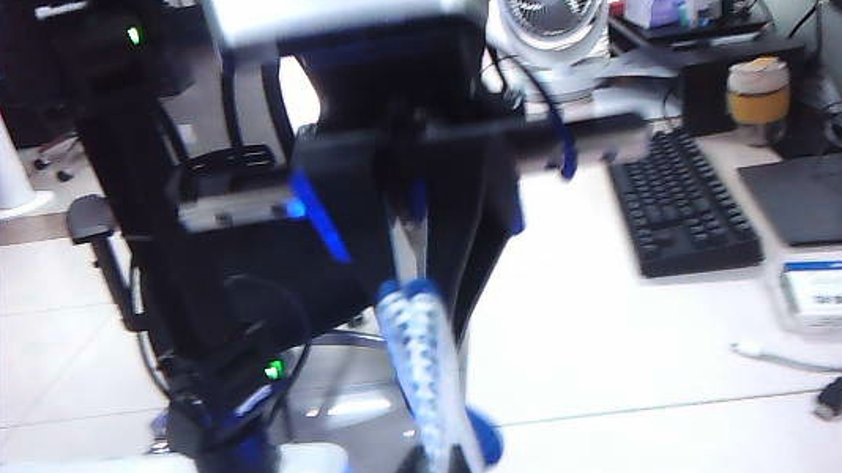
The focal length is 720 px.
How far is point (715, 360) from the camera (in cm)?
67.1
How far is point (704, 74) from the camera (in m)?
1.15
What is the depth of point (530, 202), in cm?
103.3
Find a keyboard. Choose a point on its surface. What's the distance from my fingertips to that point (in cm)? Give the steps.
Where the fingertips would meet: at (443, 455), depth ~ 9.6 cm
Keyboard: at (688, 226), depth ~ 84.1 cm
Forward = object depth - fingertip depth = 84.1 - 9.6 = 74.5 cm
Right of the fingertips ~ 21.7 cm
Down from the fingertips ~ 2.2 cm
Distance = sqrt(forward**2 + right**2 + down**2) = sqrt(74.5**2 + 21.7**2 + 2.2**2) = 77.6 cm
